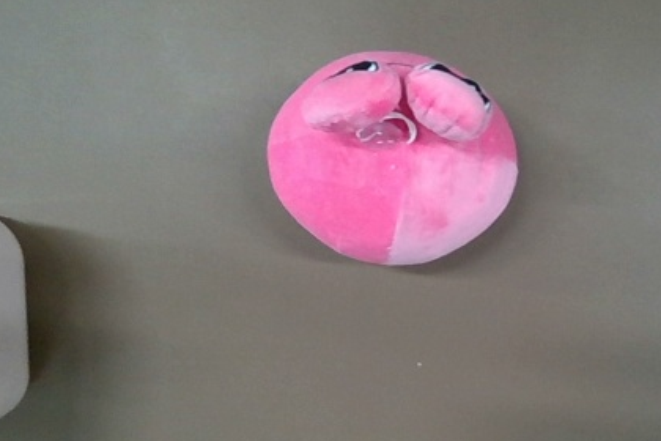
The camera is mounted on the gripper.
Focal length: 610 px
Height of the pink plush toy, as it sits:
17.4 cm
